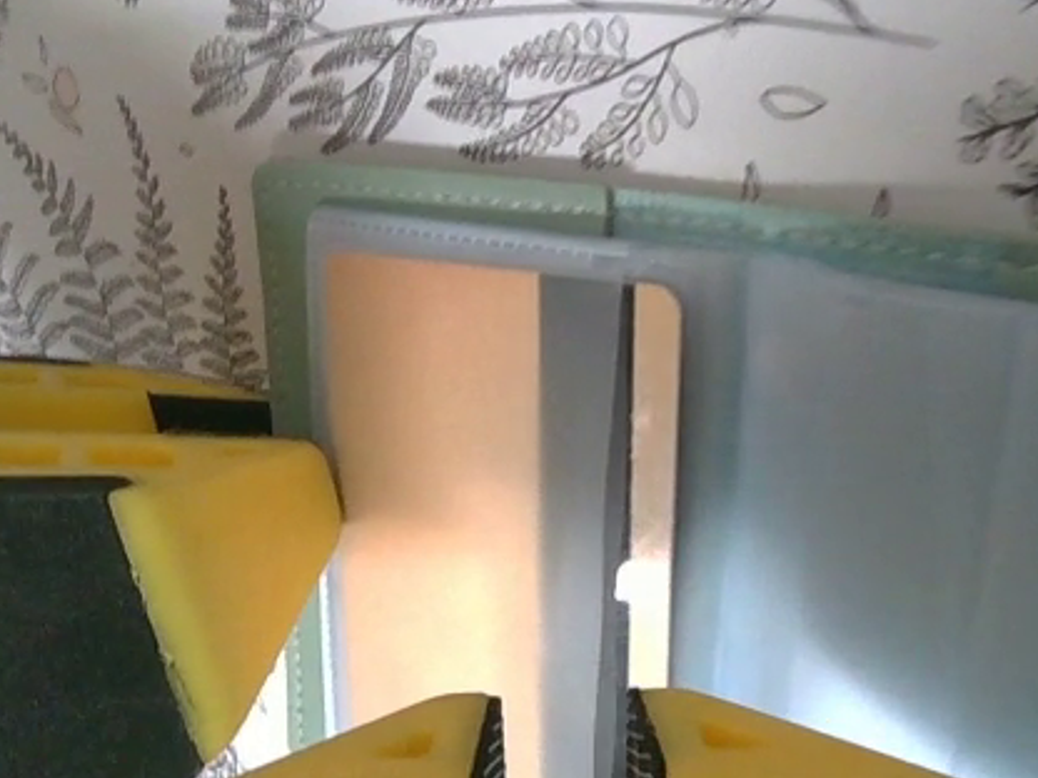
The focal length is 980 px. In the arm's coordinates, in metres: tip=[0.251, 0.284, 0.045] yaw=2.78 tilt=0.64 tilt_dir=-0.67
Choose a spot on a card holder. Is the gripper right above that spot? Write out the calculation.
Card holder: at (999, 514)
Spot straight below the gripper: (710, 603)
Offset right in the image ≈ 0.032 m
Offset up in the image ≈ 0.018 m
Image right, in the arm's axes = (cos(yaw), sin(yaw)) = (cos(2.78), sin(2.78)) = (-0.935, 0.354)
Image up, in the arm's axes = (-sin(yaw), cos(yaw)) = (-0.354, -0.935)
Move = offset right * image right + offset up * image up = 0.032 * (-0.935, 0.354) + 0.018 * (-0.354, -0.935) = (-0.036, -0.006) m
New position = tip + move = (0.251, 0.284) + (-0.036, -0.006) = (0.215, 0.278) m
Distance to move = sqrt((-0.036)^2 + (-0.006)^2) = 0.036 m
Lined up (within 0.02 m)? 0.036 >= 0.02, so no
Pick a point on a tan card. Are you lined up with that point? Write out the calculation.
Tan card: at (425, 514)
Spot straight below the gripper: (710, 603)
Offset right in the image ≈ -0.042 m
Offset up in the image ≈ 0.002 m
Image right, in the arm's axes = (cos(yaw), sin(yaw)) = (cos(2.78), sin(2.78)) = (-0.935, 0.354)
Image up, in the arm's axes = (-sin(yaw), cos(yaw)) = (-0.354, -0.935)
Move = offset right * image right + offset up * image up = -0.042 * (-0.935, 0.354) + 0.002 * (-0.354, -0.935) = (0.039, -0.017) m
New position = tip + move = (0.251, 0.284) + (0.039, -0.017) = (0.290, 0.267) m
Distance to move = sqrt(0.039^2 + (-0.017)^2) = 0.043 m
Lined up (within 0.02 m)? 0.043 >= 0.02, so no
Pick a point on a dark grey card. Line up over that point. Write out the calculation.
Dark grey card: at (580, 514)
Spot straight below the gripper: (710, 603)
Offset right in the image ≈ -0.017 m
Offset up in the image ≈ 0.008 m
Image right, in the arm's axes = (cos(yaw), sin(yaw)) = (cos(2.78), sin(2.78)) = (-0.935, 0.354)
Image up, in the arm's axes = (-sin(yaw), cos(yaw)) = (-0.354, -0.935)
Move = offset right * image right + offset up * image up = -0.017 * (-0.935, 0.354) + 0.008 * (-0.354, -0.935) = (0.013, -0.013) m
New position = tip + move = (0.251, 0.284) + (0.013, -0.013) = (0.264, 0.271) m
Distance to move = sqrt(0.013^2 + (-0.013)^2) = 0.018 m
Lined up before moving (within 0.02 m)? 0.018 < 0.02, so yes
